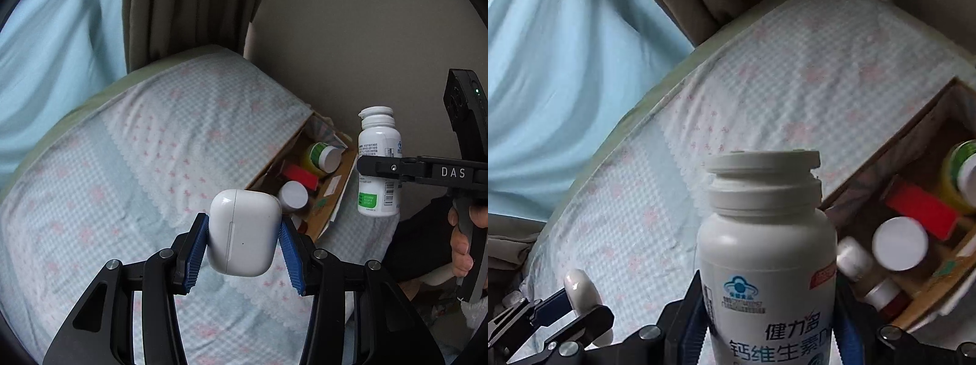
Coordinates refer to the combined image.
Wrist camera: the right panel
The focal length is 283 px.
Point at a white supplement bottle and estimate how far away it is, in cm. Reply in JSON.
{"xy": [767, 289], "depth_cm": 7.3}
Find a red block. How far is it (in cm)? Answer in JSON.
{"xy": [924, 210], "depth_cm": 32.0}
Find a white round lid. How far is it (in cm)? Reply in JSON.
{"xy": [901, 242], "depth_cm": 32.2}
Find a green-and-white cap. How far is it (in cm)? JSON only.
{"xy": [974, 174], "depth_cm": 25.6}
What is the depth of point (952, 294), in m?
0.242
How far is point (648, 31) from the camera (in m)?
0.739
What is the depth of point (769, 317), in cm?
7.5
